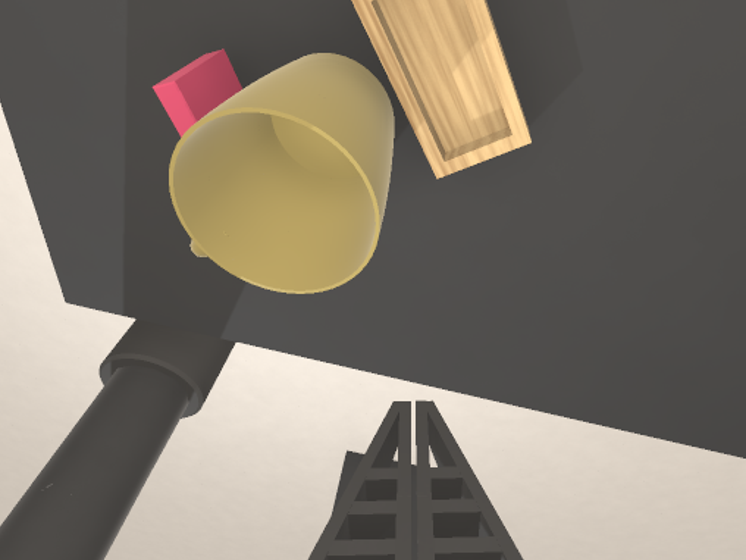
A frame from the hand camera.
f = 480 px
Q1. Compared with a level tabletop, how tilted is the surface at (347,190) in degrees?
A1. About 84°.

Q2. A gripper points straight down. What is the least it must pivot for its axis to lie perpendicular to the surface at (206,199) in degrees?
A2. About 88°.

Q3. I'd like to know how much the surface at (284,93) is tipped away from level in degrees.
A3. About 88°.

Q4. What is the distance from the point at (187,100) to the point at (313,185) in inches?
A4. About 3.2 inches.

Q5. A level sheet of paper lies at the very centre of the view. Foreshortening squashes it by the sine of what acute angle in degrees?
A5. About 50°.

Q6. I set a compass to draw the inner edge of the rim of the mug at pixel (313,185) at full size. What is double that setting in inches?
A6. About 3.2 inches.

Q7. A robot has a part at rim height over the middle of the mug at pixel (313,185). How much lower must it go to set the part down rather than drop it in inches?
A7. About 3.8 inches.

